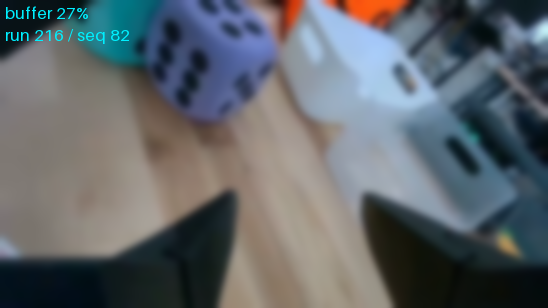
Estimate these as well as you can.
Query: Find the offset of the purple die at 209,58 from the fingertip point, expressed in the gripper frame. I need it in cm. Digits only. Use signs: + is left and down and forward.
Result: [+5.4, -5.1, +10.5]
